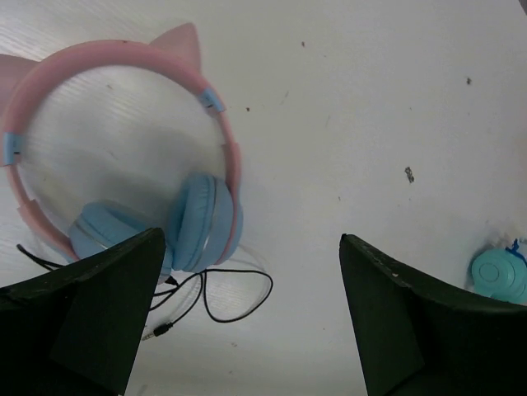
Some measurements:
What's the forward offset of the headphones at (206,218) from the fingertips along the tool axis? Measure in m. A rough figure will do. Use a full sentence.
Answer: The fingertips would draw level with the headphones at (206,218) after a forward move of 0.07 metres.
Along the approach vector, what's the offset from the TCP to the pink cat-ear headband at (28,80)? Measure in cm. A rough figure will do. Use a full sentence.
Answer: The forward offset of the pink cat-ear headband at (28,80) from the gripper's fingertips along the gripper's pointing direction is 12 centimetres.
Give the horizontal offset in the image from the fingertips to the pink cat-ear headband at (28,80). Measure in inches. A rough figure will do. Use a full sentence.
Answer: The lateral shift required before the jaws line up with the pink cat-ear headband at (28,80) is 6 inches to the left.
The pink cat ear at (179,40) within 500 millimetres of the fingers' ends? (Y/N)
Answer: Y
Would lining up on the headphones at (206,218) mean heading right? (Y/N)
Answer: N
